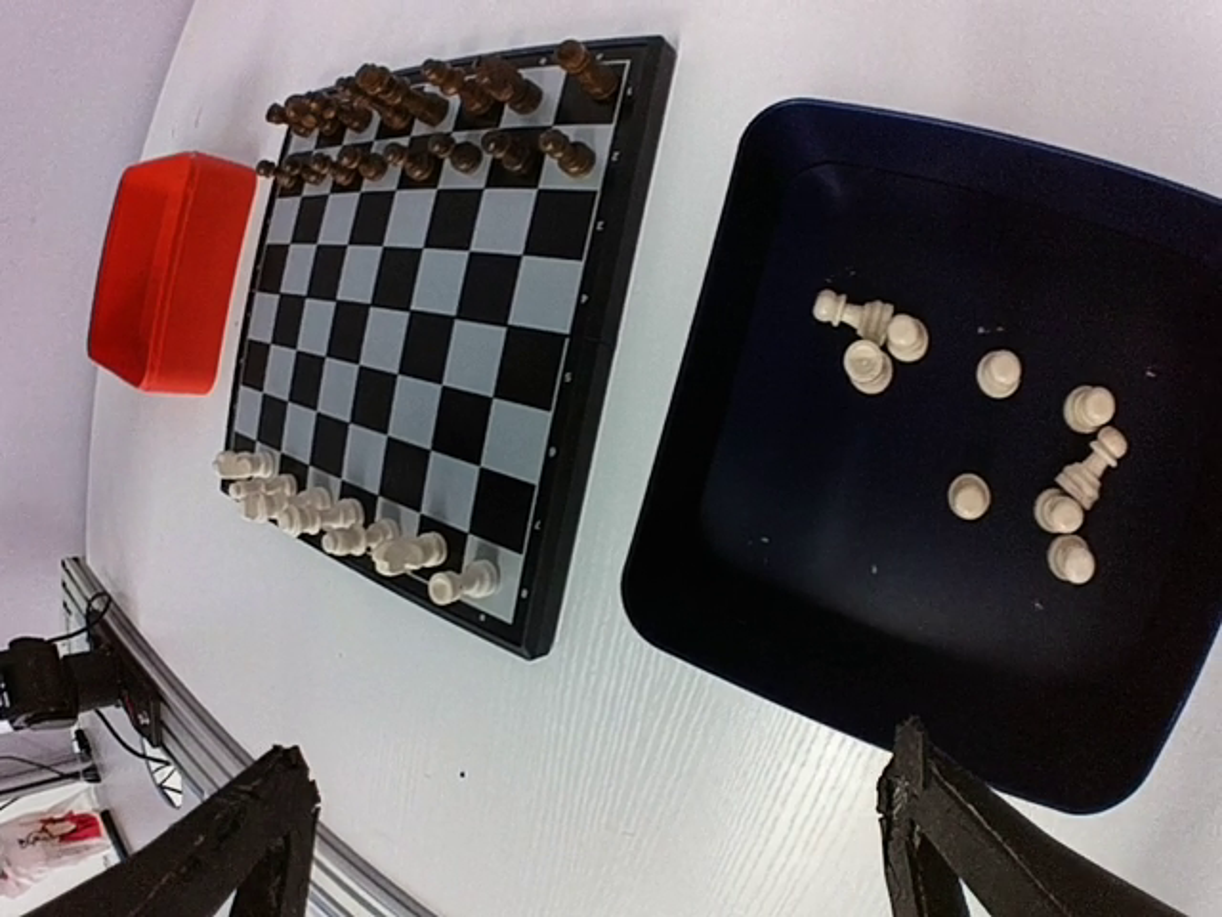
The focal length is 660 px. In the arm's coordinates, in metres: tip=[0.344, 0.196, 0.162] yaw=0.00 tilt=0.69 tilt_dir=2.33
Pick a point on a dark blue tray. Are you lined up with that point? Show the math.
Dark blue tray: pixel (804, 564)
Spot straight below the gripper: (806, 600)
Gap right in the picture ~ -0.001 m
Gap up in the picture ~ 0.014 m
Picture right, in the arm's axes = (cos(yaw), sin(yaw)) = (cos(0.00), sin(0.00)) = (1.000, 0.000)
Picture up, in the arm's axes = (-sin(yaw), cos(yaw)) = (0.000, 1.000)
Move = gap right * picture right + gap up * picture up = -0.001 * (1.000, 0.000) + 0.014 * (0.000, 1.000) = (-0.001, 0.014) m
New position = tip + move = (0.344, 0.196) + (-0.001, 0.014) = (0.343, 0.210) m
Length of the move = sqrt((-0.001)**2 + 0.014**2) = 0.014 m
Lined up (within 0.02 m)? 0.014 < 0.02, so yes
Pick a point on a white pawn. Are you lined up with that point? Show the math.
White pawn: pixel (478, 581)
Spot straight below the gripper: (806, 600)
Gap right in the picture ~ -0.136 m
Gap up in the picture ~ 0.003 m
Picture right, in the arm's axes = (cos(yaw), sin(yaw)) = (cos(0.00), sin(0.00)) = (1.000, 0.000)
Picture up, in the arm's axes = (-sin(yaw), cos(yaw)) = (0.000, 1.000)
Move = gap right * picture right + gap up * picture up = -0.136 * (1.000, 0.000) + 0.003 * (0.000, 1.000) = (-0.136, 0.003) m
New position = tip + move = (0.344, 0.196) + (-0.136, 0.003) = (0.208, 0.199) m
Length of the move = sqrt((-0.136)**2 + 0.003**2) = 0.136 m
Lined up (within 0.02 m)? 0.136 >= 0.02, so no
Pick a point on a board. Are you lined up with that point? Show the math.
Board: pixel (430, 329)
Spot straight below the gripper: (806, 600)
Gap right in the picture ~ -0.172 m
Gap up in the picture ~ 0.120 m
Picture right, in the arm's axes = (cos(yaw), sin(yaw)) = (cos(0.00), sin(0.00)) = (1.000, 0.000)
Picture up, in the arm's axes = (-sin(yaw), cos(yaw)) = (0.000, 1.000)
Move = gap right * picture right + gap up * picture up = -0.172 * (1.000, 0.000) + 0.120 * (0.000, 1.000) = (-0.172, 0.120) m
New position = tip + move = (0.344, 0.196) + (-0.172, 0.120) = (0.172, 0.316) m
Length of the move = sqrt((-0.172)**2 + 0.120**2) = 0.210 m
Lined up (within 0.02 m)? 0.210 >= 0.02, so no
